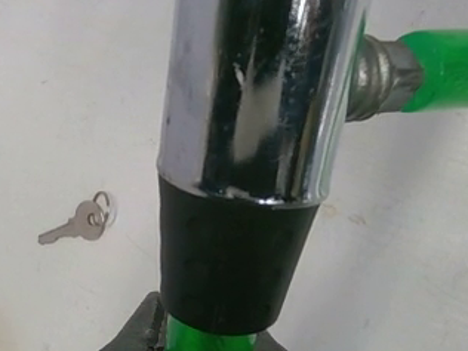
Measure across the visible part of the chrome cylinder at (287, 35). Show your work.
Real span ≈ 2.1 cm
Edges: (175, 21), (358, 44)
Span in the image = √((358 − 175)² + (44 − 21)²) = 184 px
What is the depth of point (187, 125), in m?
0.068
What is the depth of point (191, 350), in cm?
8.0
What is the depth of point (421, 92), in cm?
8.4
